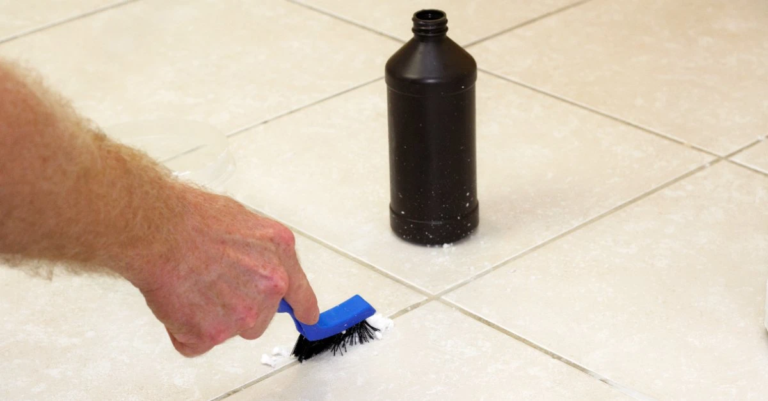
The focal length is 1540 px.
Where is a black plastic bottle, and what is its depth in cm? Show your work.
Pixel: (431, 134)
Endpoints: (429, 10), (434, 243)
Size in pixels = sqrt((434 - 429)^2 + (243 - 10)^2) = 233 px
Real size ≈ 17.7 cm
Distance = focal length * real size / size in pixels = 1540 * 17.7 / 233 = 117.0 cm
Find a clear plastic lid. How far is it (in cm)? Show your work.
Pixel: (181, 148)
Endpoints: (107, 126), (233, 168)
Size in pixels = sqrt((233 - 107)^2 + (168 - 126)^2) = 133 px
Real size ≈ 11.9 cm
Distance = focal length * real size / size in pixels = 1540 * 11.9 / 133 = 137.8 cm
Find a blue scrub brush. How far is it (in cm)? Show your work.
Pixel: (333, 328)
Endpoints: (296, 339), (376, 312)
Size in pixels = sqrt((376 - 296)^2 + (339 - 312)^2) = 84 px
Real size ≈ 5.9 cm
Distance = focal length * real size / size in pixels = 1540 * 5.9 / 84 = 108.2 cm
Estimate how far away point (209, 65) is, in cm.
156.9
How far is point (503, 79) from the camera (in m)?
1.501
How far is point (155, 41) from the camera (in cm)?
164.0
